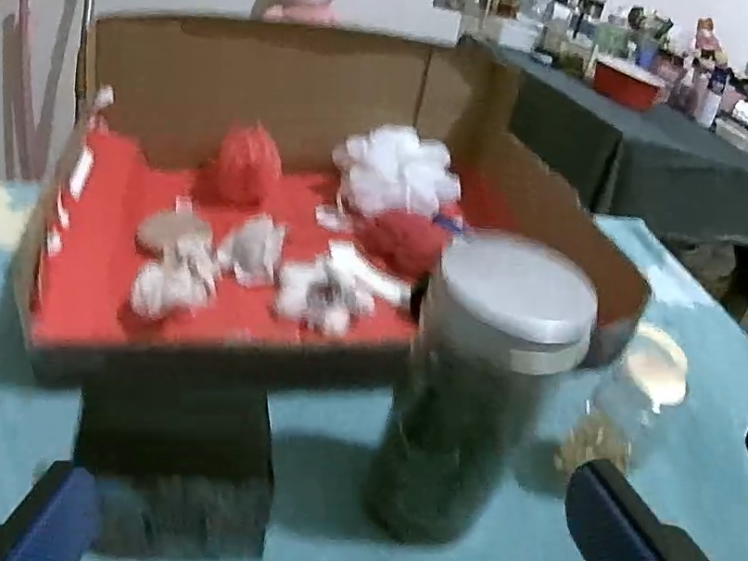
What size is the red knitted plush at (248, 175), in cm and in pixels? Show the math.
Physical size: about 5.7 cm
Edges: (248, 128), (248, 206)
Size in the image = 206 - 128 = 78 px
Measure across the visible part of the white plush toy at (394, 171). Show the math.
Physical size: about 8.5 cm
Edges: (341, 170), (448, 172)
Size in the image = sqrt((448 - 341)^2 + (172 - 170)^2) = 107 px
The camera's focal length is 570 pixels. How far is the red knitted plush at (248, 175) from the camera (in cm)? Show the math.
Distance from the camera = focal length * physical size / size in the image = 570 * 5.7 / 78 = 41.7 cm
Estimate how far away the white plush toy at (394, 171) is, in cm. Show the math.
Distance from the camera = focal length * physical size / size in the image = 570 * 8.5 / 107 = 45.3 cm
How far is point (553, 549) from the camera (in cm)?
23.1
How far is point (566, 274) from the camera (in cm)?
18.3
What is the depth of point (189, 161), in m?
0.455
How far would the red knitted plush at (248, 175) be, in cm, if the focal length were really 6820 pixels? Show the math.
Distance from the camera = focal length * physical size / size in the image = 6820 * 5.7 / 78 = 498.4 cm
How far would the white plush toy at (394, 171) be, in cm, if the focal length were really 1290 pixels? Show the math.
Distance from the camera = focal length * physical size / size in the image = 1290 * 8.5 / 107 = 102.5 cm
